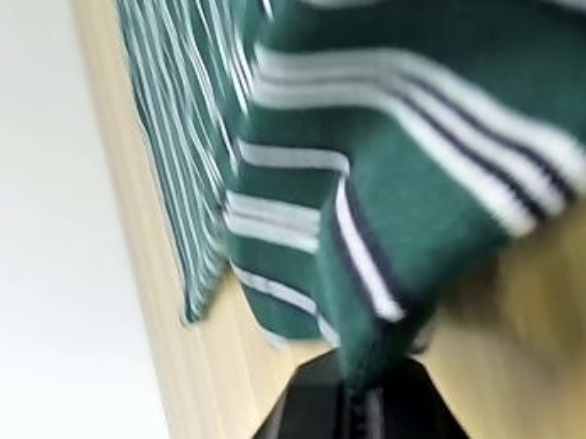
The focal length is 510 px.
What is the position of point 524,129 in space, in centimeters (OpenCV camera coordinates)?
(3.1, -1.2, 6.9)

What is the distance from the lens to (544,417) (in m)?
0.084

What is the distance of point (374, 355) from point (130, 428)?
1.957 ft

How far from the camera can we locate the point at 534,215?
6.5 centimetres

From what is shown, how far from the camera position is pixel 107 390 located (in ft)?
1.957

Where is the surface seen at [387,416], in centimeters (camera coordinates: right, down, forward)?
(1.3, 2.6, 6.5)

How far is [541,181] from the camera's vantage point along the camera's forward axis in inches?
2.55

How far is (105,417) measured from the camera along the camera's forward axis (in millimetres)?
585

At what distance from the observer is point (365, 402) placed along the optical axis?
0.230 feet

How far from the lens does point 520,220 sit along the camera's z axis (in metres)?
0.066

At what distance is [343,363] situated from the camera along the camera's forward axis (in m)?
0.074

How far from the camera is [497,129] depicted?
71 mm

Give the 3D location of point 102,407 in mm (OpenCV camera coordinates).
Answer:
(-218, 216, 588)
